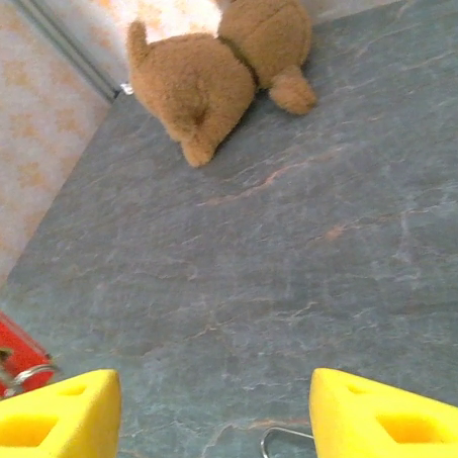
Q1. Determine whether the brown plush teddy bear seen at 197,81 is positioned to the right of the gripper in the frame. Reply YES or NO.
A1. NO

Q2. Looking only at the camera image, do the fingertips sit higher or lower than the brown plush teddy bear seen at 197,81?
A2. lower

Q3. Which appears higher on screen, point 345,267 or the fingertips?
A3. point 345,267

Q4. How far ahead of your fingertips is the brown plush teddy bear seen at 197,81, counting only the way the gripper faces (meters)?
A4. 0.424m

